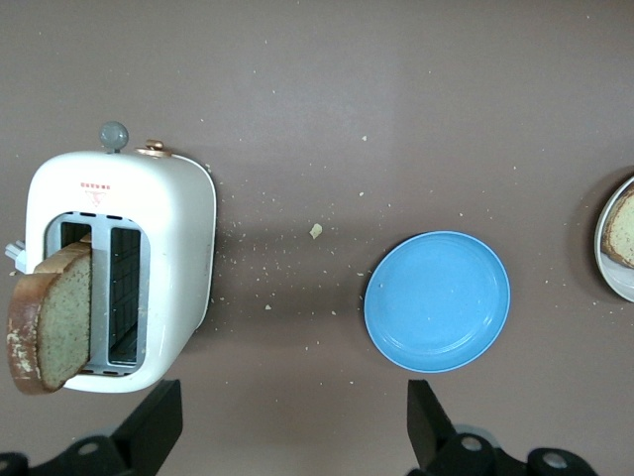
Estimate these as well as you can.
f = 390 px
Input: How much distance separates the camera from the point at <618, 314> in millimeters? A rough figure will do. Leave out the unit.
Output: 561
Input: Calculate the distance from the point at <552, 158> to the point at <618, 314>. (in millimeters) A rough figure will do. Leave out the unit.
Output: 260
Input: How far does the point at <324, 151> lie from the point of view of this shot in millimeters? A rough figure will do. Leave out the unit.
Output: 486
Input: Camera distance of the point at <148, 110> in millimeters? A rough figure will do. Leave out the unit.
Output: 462
Input: Tell me the distance from the camera to the point at <552, 158>. (in millimeters) A rough figure will do. Leave out the unit.
Output: 508
Input: distance from camera to the point at <119, 100> in millimeters? A rough figure will do. Leave out the unit.
Output: 458
